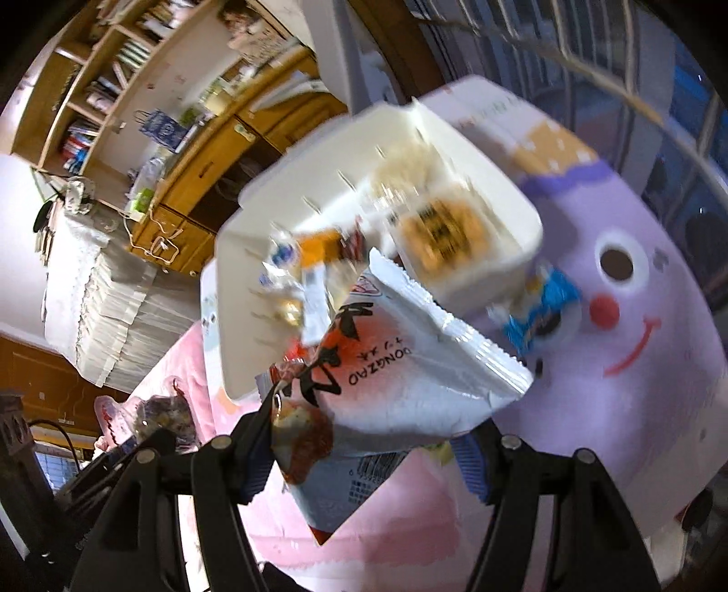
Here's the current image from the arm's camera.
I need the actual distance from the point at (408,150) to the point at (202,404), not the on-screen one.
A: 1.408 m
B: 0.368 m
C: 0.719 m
C
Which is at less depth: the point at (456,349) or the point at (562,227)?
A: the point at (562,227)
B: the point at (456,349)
B
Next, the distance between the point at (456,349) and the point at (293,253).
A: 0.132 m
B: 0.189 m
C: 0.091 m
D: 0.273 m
D
